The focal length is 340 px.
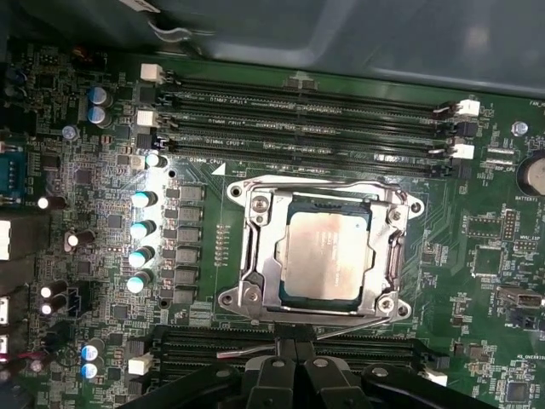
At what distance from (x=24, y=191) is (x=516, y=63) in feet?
0.768

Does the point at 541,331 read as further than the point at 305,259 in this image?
Yes

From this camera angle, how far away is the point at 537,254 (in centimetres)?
18.6

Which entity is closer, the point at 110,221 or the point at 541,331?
the point at 110,221

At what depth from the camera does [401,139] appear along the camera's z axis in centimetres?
17.3

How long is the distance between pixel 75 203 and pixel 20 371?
0.092 metres

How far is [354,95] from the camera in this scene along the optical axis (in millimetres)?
170

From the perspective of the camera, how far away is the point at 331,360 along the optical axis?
0.366 feet

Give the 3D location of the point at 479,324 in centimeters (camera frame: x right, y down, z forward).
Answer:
(11.7, 6.4, 18.7)

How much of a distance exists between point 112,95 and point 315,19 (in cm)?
10.3

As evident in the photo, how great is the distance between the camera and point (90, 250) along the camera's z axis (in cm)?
16.9

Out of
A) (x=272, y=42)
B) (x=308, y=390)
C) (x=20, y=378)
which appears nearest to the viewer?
(x=308, y=390)

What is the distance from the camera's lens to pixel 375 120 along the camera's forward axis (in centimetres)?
17.1

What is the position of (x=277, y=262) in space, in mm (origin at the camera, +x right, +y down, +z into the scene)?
(3, 26, 169)

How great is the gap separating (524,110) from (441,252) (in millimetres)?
88

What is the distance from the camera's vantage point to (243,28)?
0.139m

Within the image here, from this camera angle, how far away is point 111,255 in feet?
0.560
